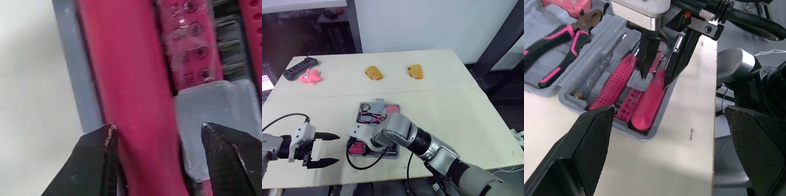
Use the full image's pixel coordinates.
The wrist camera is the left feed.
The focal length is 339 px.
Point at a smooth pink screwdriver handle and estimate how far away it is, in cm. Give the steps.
Location: (126, 81)
Edges: (99, 94), (169, 79)
Size in pixels = √((169 - 99)² + (94 - 79)²) = 72 px
Real size ≈ 2.4 cm
Distance from the camera = focal length × real size / size in pixels = 339 × 2.4 / 72 = 11.3 cm
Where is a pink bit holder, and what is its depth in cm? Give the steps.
Location: (185, 21)
Edges: (160, 21), (210, 12)
Size in pixels = √((210 - 160)² + (21 - 12)²) = 51 px
Real size ≈ 1.7 cm
Distance from the camera = focal length × real size / size in pixels = 339 × 1.7 / 51 = 11.3 cm
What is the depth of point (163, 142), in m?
0.11
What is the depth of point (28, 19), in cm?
14.3
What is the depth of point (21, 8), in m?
0.14
